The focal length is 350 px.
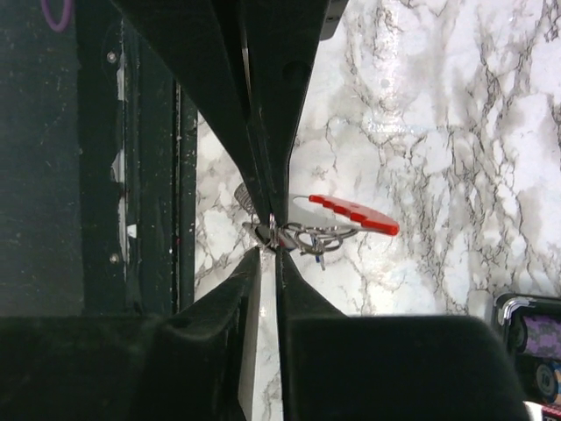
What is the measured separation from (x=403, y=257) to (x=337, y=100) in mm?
179

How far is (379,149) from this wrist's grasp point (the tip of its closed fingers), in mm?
248

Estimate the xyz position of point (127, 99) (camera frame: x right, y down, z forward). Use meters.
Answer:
(-0.182, -0.132, 0.401)

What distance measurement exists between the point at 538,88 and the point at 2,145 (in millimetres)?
617

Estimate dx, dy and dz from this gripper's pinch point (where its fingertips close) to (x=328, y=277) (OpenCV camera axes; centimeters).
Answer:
(5.6, 5.2, 23.0)

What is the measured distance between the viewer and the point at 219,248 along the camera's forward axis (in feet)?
1.309

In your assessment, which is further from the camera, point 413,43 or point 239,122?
point 413,43

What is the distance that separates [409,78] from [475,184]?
4.95 inches

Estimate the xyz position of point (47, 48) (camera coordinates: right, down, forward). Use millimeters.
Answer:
(-285, -199, 413)

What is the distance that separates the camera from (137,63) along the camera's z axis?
395 millimetres

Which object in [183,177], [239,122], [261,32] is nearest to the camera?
[261,32]

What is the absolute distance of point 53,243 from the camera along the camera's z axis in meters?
0.437

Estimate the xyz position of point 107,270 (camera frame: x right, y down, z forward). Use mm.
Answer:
(-218, 72, 426)

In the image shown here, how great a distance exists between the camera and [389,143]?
0.355 metres

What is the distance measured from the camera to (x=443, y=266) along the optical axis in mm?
356

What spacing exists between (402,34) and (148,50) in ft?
0.920

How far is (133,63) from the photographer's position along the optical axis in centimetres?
39.6

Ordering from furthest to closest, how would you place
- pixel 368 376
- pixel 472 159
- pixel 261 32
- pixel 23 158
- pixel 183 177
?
pixel 23 158
pixel 183 177
pixel 472 159
pixel 261 32
pixel 368 376

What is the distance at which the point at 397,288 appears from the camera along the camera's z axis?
36.7 centimetres

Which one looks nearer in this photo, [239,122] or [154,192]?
[239,122]

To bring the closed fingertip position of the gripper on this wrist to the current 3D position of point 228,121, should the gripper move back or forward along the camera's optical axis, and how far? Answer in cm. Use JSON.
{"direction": "back", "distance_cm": 4.1}

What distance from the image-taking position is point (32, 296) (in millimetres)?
450

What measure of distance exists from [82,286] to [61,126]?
0.659ft

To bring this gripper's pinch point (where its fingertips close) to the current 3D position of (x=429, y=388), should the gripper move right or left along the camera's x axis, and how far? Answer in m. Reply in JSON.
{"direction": "right", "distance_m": 0.019}

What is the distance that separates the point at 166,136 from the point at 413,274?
1.038 ft

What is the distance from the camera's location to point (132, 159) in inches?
16.03

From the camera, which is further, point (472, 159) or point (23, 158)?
point (23, 158)
